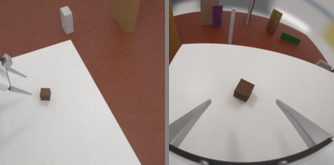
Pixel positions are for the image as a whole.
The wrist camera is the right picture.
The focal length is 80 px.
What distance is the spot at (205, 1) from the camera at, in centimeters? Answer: Depth: 122.0 cm.
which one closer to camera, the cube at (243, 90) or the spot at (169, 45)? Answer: The cube at (243, 90), I think.
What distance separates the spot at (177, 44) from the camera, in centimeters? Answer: Around 86.3 cm.
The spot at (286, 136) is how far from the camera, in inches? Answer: It's about 7.0 in away.
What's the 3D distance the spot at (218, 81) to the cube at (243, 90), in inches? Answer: ~3.1 in
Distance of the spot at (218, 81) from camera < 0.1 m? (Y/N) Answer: N
